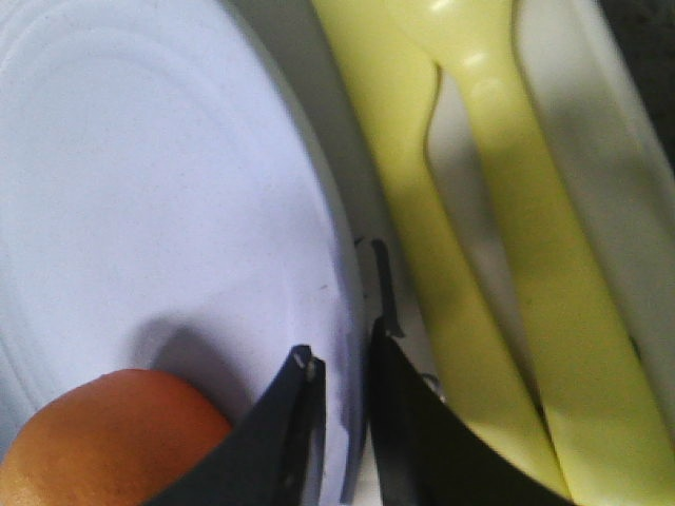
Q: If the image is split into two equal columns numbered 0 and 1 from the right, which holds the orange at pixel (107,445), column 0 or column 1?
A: Column 1.
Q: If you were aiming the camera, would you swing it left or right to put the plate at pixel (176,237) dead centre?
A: Left.
